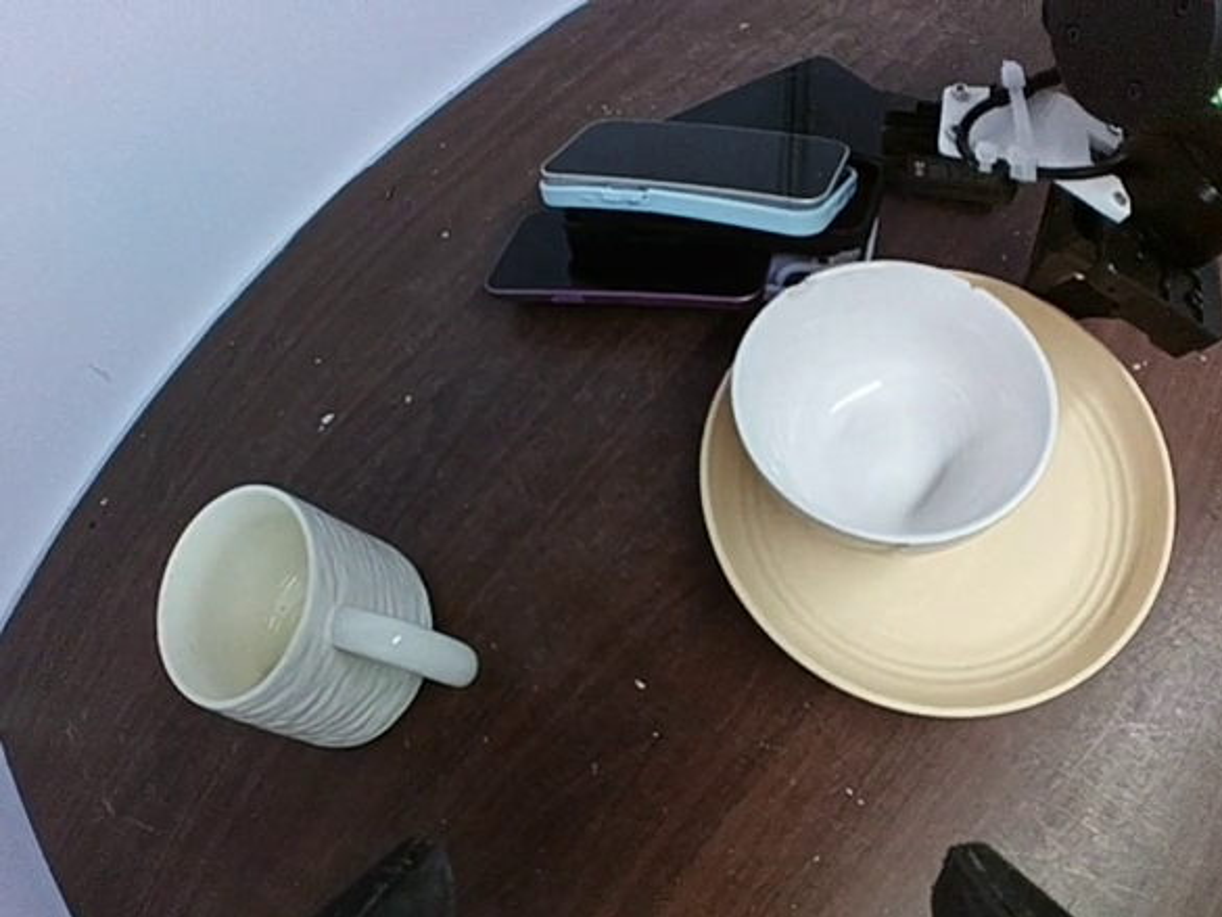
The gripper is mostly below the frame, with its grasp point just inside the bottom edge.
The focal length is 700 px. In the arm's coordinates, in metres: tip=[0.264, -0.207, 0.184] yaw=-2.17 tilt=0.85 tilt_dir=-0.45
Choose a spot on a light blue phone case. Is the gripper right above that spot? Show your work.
Light blue phone case: at (721, 209)
Spot straight below the gripper: (769, 839)
Gap right in the picture ≈ -0.006 m
Gap up in the picture ≈ 0.253 m
Picture right, in the arm's axes = (cos(yaw), sin(yaw)) = (cos(-2.17), sin(-2.17)) = (-0.564, -0.826)
Picture up, in the arm's axes = (-sin(yaw), cos(yaw)) = (0.826, -0.564)
Move = gap right × picture right + gap up × picture up = -0.006 × (-0.564, -0.826) + 0.253 × (0.826, -0.564) = (0.212, -0.138) m
New position = tip + move = (0.264, -0.207) + (0.212, -0.138) = (0.476, -0.345) m
Distance to move = √(0.212² + (-0.138)²) = 0.253 m
Lined up (within 0.02 m)? 0.253 ≥ 0.02, so no
